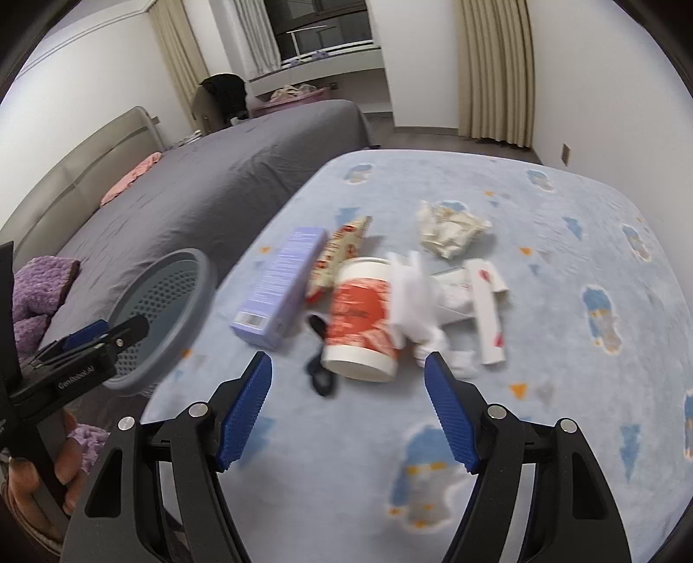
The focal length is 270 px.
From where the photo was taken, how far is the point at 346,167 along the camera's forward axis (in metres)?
0.483

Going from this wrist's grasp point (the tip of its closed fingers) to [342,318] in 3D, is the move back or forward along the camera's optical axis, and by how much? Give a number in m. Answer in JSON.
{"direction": "forward", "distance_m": 0.061}

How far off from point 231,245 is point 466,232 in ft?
1.853

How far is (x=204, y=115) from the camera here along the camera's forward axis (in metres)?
1.489

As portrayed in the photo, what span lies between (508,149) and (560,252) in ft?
5.496

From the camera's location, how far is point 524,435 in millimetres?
57

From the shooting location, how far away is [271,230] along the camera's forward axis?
1.263 ft

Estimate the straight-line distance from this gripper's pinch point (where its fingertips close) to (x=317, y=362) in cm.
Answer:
10.2

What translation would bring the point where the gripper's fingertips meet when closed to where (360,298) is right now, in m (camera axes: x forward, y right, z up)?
(0.062, 0.007, 0.034)

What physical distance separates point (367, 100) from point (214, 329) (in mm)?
2671

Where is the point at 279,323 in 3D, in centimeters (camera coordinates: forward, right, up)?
(24.4, -6.5, -2.6)

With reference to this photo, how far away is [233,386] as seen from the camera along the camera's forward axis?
0.271 ft

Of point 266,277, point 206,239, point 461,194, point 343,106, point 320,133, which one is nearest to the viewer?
point 266,277

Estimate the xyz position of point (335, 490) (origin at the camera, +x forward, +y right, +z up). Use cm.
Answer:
(15.8, -1.0, -14.4)

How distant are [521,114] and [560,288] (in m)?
1.730

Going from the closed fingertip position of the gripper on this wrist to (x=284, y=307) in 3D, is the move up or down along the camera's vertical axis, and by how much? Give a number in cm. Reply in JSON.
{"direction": "up", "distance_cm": 2.5}

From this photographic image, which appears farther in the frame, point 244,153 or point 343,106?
point 343,106

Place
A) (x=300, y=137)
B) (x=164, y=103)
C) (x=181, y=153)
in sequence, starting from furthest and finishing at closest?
1. (x=164, y=103)
2. (x=181, y=153)
3. (x=300, y=137)

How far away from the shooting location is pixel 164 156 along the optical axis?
5.155ft

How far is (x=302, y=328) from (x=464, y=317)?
152 millimetres

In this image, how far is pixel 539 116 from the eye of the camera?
102.1cm

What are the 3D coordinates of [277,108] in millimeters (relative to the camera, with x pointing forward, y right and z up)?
(1881, -628, 1670)

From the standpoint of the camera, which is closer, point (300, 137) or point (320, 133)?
point (300, 137)

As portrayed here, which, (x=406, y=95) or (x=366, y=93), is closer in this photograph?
(x=406, y=95)

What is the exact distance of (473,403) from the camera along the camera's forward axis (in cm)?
7.5

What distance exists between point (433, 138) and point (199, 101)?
1782 mm

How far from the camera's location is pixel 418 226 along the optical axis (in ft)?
1.063
